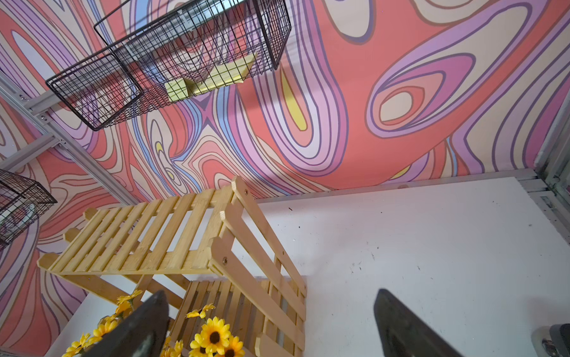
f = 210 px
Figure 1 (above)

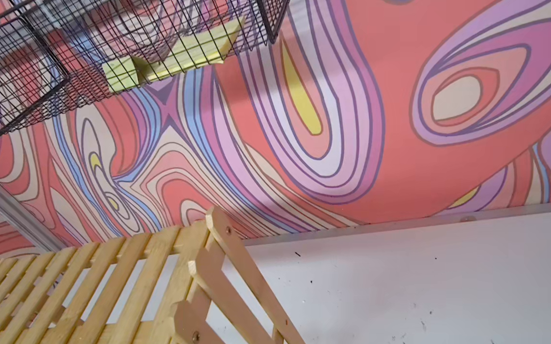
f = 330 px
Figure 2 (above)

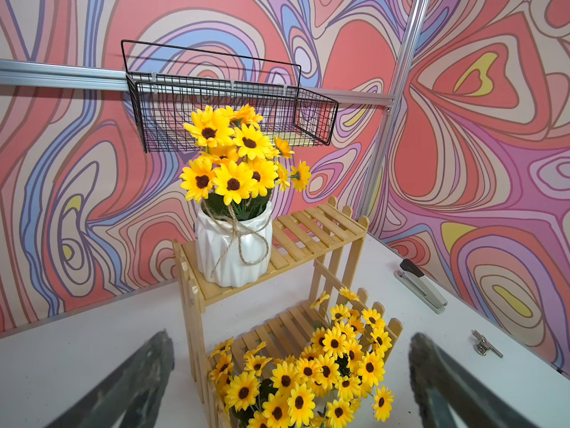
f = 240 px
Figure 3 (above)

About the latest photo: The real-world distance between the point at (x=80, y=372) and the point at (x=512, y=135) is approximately one hundred five centimetres.
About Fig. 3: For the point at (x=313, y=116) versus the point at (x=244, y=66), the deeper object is the point at (x=313, y=116).
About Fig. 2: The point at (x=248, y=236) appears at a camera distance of seventy centimetres.
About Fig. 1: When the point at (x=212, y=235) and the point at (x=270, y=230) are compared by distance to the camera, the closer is the point at (x=212, y=235).
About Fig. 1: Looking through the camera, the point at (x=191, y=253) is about twenty-two centimetres away.
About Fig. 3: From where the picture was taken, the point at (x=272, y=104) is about sixty-one centimetres away.
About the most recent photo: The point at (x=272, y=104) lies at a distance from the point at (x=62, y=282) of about sixty-one centimetres.
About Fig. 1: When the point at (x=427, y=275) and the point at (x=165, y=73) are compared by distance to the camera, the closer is the point at (x=427, y=275).
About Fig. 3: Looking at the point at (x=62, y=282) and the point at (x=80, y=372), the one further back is the point at (x=62, y=282).
